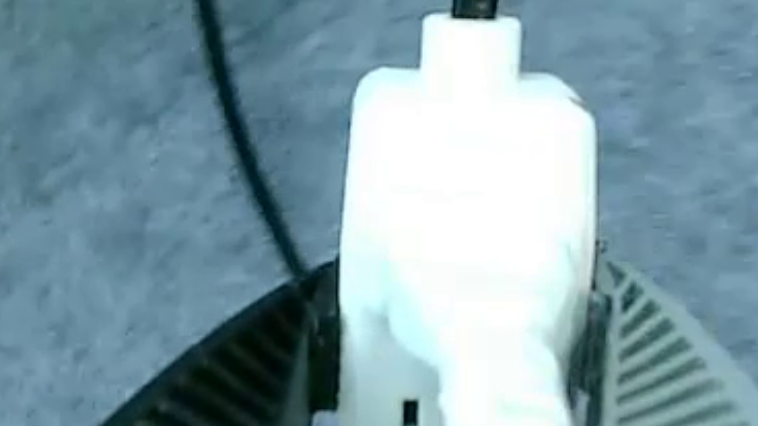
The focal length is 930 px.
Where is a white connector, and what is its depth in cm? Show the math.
Location: (470, 182)
Edge pixels: (340, 249), (593, 265)
Size in pixels = sqrt((593 - 340)^2 + (265 - 249)^2) = 254 px
Actual size: about 3.3 cm
Depth = focal length * actual size / size in pixels = 930 * 3.3 / 254 = 12.1 cm
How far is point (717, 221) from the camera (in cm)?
19.0
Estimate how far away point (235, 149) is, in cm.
20.8
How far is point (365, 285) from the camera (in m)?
0.121
